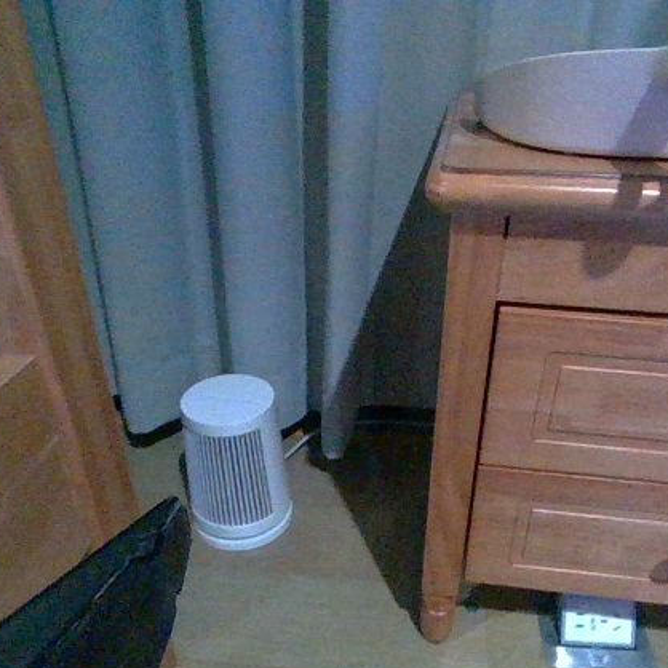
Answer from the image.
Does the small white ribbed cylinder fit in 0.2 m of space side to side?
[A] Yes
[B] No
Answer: A
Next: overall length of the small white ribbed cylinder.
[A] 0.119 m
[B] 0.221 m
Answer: B
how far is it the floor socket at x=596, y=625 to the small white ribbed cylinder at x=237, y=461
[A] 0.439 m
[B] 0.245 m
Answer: A
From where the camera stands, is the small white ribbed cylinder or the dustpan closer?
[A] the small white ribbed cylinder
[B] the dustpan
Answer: B
